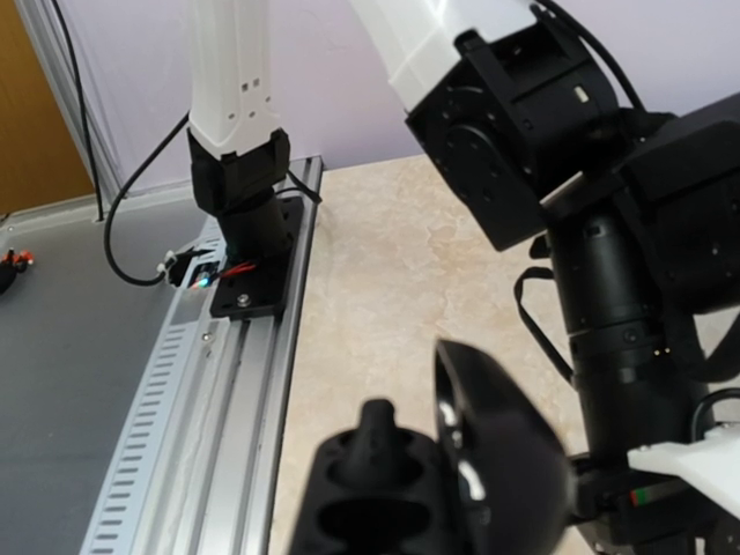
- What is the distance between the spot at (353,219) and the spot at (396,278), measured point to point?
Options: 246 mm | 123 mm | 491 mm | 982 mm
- 123 mm
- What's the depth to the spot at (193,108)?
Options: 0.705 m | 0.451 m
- 0.451 m
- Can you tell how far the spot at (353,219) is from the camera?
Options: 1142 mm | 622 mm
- 622 mm
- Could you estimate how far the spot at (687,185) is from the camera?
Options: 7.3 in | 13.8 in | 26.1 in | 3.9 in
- 7.3 in
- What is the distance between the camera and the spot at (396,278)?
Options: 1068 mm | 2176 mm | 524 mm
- 524 mm
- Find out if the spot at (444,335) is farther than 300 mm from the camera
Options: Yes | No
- Yes
